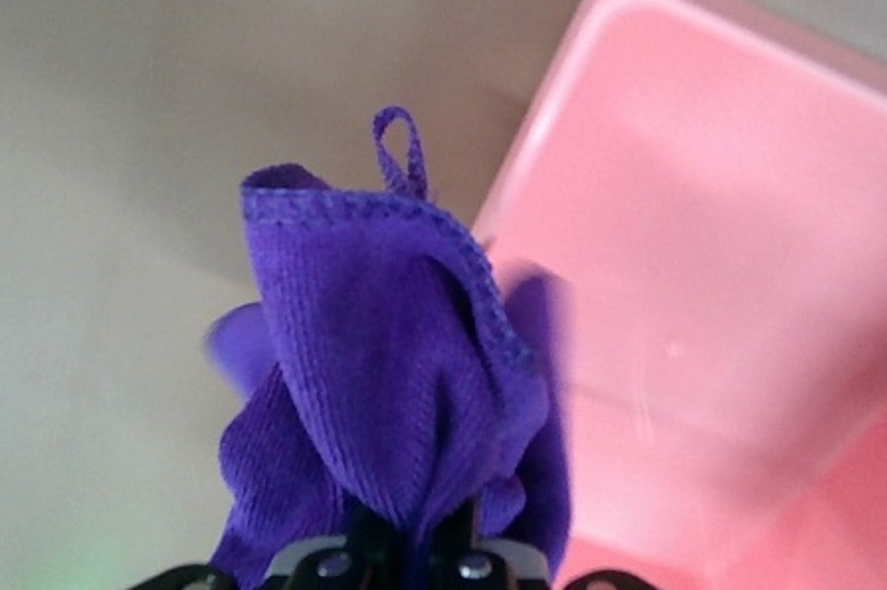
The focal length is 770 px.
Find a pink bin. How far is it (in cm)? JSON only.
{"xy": [836, 351], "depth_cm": 35.8}
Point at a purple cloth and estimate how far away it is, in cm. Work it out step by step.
Location: (396, 385)
Edge pixels: (243, 405), (556, 400)
Span in the image = √((556 − 243)² + (405 − 400)²) = 313 px
True span ≈ 5.8 cm
Depth = focal length × true span / span in the image = 770 × 5.8 / 313 = 14.3 cm
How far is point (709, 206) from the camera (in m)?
0.326
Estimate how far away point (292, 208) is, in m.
0.129
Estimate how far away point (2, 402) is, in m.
0.442
